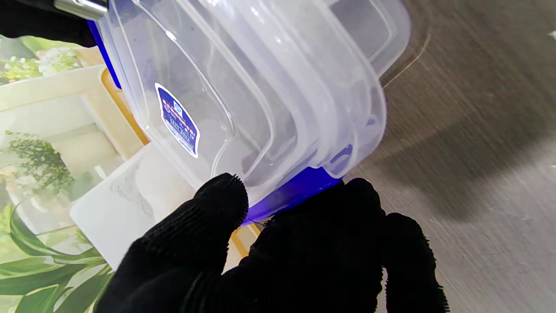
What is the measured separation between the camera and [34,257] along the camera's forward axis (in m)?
0.288

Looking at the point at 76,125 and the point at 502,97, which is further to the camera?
the point at 76,125

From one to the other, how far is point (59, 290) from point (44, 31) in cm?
31.5

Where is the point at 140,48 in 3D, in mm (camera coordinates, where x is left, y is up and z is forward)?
(60, 54, 108)

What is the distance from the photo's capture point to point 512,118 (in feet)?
0.270

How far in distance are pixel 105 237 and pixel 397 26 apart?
39.8cm

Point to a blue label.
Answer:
(177, 119)

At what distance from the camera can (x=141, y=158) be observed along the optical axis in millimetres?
387

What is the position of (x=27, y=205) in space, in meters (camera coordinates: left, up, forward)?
(0.316, -0.051, 0.301)

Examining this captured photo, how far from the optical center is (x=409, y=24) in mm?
90

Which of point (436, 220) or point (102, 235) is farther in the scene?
point (102, 235)

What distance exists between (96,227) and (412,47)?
402 millimetres

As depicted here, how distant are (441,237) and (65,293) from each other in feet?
1.328

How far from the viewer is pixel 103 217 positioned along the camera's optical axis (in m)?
0.335

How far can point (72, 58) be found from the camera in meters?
0.406

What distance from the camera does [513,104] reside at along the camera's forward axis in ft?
0.262

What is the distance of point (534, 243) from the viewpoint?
0.322 feet

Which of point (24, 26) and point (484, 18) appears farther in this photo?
point (24, 26)
